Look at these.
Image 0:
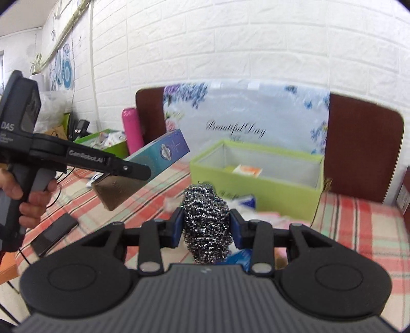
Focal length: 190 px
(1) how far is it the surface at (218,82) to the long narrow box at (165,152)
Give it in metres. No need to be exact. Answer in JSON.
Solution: {"result_m": 0.32}
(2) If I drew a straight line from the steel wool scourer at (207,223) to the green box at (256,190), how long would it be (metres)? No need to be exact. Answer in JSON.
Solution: {"result_m": 0.24}
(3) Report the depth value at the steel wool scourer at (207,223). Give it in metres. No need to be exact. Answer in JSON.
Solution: {"result_m": 0.12}
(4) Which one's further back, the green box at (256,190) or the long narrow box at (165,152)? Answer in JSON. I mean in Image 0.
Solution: {"result": "green box"}
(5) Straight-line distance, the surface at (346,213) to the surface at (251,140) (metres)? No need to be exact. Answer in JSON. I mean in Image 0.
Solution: {"result_m": 0.30}
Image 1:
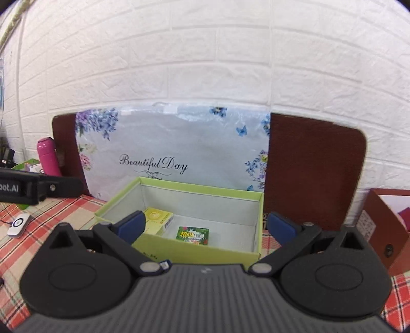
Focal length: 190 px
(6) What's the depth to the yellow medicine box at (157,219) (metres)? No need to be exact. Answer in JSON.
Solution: {"result_m": 0.39}
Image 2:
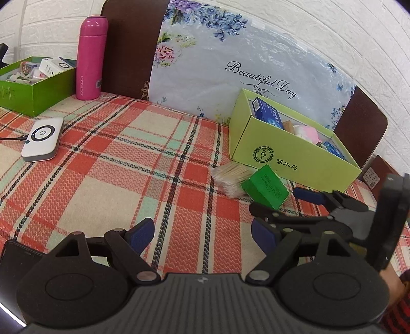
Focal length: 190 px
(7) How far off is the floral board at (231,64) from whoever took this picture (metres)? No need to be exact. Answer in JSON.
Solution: {"result_m": 0.35}
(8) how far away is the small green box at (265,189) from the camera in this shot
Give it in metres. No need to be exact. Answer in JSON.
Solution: {"result_m": 0.26}
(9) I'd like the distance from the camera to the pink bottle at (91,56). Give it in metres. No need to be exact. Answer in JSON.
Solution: {"result_m": 0.29}
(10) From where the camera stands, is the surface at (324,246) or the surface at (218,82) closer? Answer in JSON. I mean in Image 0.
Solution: {"result": "surface at (324,246)"}
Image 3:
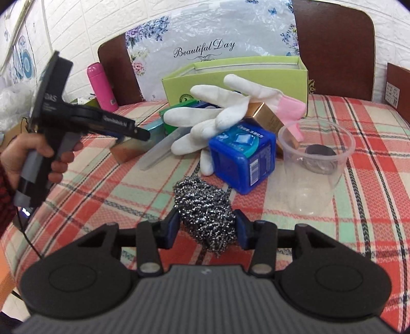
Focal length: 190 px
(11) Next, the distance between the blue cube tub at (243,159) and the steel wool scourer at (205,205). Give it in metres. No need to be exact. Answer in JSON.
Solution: {"result_m": 0.07}
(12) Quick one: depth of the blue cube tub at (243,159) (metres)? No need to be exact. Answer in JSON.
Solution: {"result_m": 0.17}
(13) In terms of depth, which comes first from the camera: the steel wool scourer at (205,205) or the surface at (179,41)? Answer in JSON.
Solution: {"result": "steel wool scourer at (205,205)"}
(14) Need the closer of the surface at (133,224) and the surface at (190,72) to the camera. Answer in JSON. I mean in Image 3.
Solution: {"result": "surface at (133,224)"}
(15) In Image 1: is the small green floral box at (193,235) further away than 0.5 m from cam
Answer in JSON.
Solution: {"result": false}
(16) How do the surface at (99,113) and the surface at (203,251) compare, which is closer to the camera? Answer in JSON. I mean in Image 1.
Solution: {"result": "surface at (203,251)"}
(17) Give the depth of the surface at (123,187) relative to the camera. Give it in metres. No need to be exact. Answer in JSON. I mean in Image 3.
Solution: {"result_m": 0.25}
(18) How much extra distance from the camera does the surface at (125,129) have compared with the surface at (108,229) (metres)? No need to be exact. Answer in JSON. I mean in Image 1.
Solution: {"result_m": 0.31}
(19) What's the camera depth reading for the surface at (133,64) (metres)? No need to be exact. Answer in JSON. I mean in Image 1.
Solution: {"result_m": 0.36}
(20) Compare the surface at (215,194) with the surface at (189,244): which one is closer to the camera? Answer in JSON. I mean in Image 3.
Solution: {"result": "surface at (215,194)"}
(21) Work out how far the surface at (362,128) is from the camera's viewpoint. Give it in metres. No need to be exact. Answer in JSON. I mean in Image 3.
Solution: {"result_m": 0.25}
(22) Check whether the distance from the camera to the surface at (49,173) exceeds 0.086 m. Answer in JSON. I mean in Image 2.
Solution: {"result": true}
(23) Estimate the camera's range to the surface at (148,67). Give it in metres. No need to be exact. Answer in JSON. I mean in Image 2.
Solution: {"result_m": 0.37}
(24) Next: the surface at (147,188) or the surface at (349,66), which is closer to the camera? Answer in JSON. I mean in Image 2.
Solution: {"result": "surface at (147,188)"}
